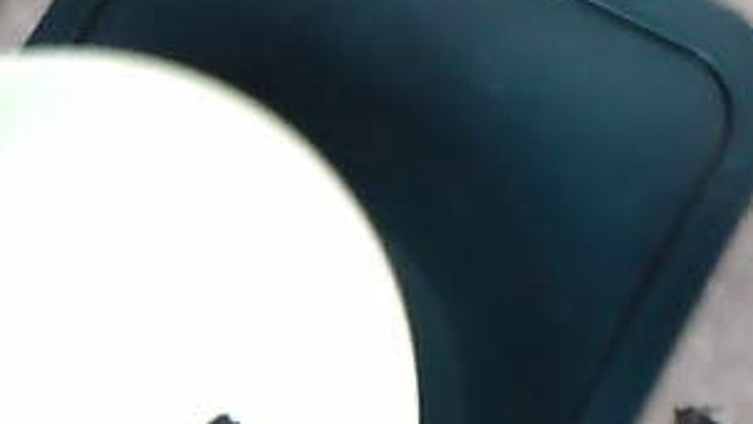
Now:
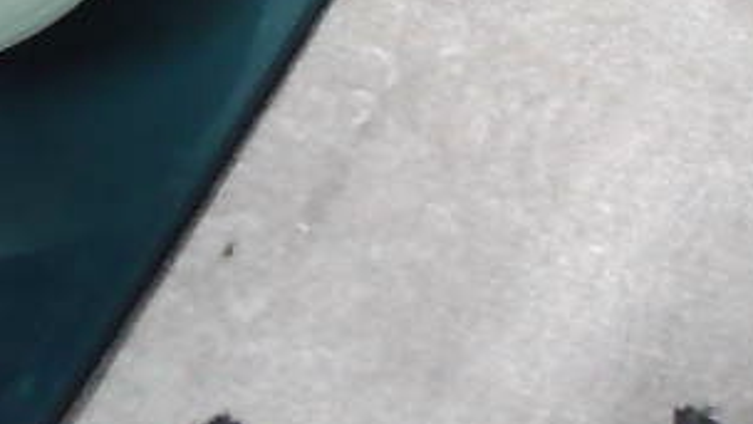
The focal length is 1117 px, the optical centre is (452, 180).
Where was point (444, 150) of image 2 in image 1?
out of view
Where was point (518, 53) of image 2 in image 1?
out of view
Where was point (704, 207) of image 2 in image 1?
out of view
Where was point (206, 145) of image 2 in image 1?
out of view
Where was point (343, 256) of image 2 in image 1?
out of view
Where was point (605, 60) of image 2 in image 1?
out of view
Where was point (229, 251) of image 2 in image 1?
out of view
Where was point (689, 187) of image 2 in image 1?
out of view
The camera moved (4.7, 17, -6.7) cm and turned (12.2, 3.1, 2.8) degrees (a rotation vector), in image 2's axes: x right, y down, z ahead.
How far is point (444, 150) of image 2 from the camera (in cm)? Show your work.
Match in image 1: out of view, so can't triangulate
Depth ≈ 26.0 cm
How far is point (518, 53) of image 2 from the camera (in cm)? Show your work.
Match in image 1: out of view, so can't triangulate
Depth ≈ 27.0 cm
